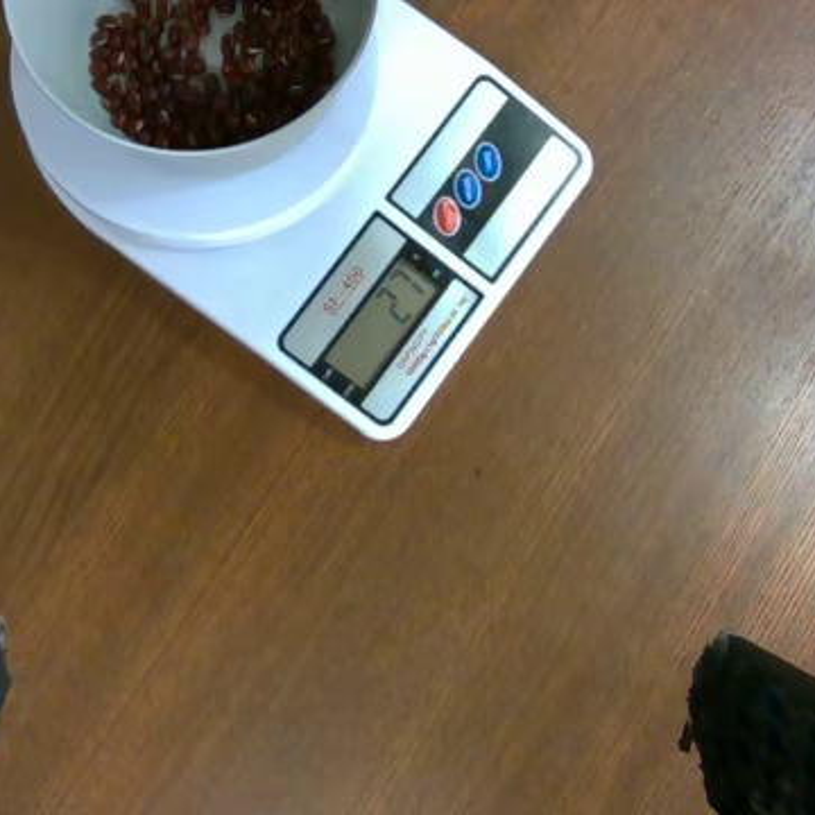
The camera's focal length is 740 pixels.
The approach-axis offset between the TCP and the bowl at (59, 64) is 0.212 metres.
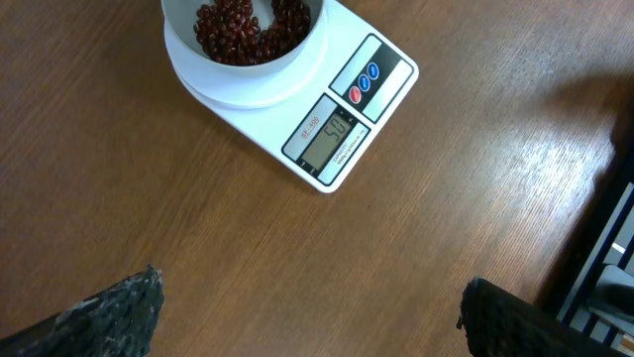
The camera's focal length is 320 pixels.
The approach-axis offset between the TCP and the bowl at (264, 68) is 0.182 metres.
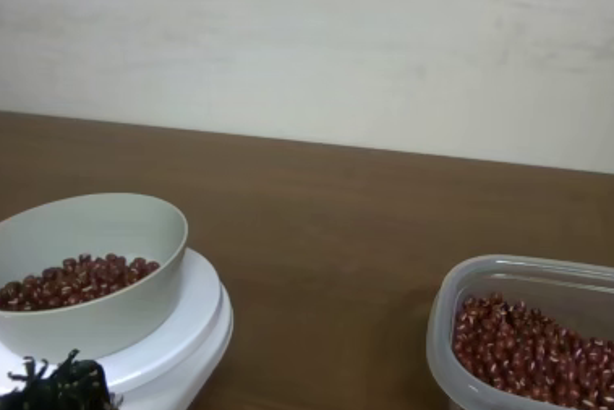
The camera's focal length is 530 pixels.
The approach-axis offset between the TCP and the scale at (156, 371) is 0.145 metres.
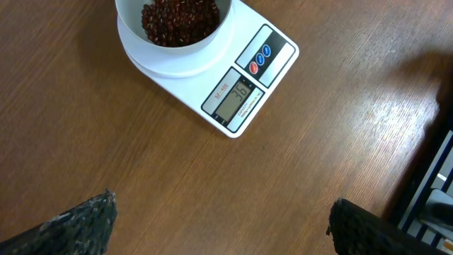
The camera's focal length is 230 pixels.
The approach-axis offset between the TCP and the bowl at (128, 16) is 0.204 metres.
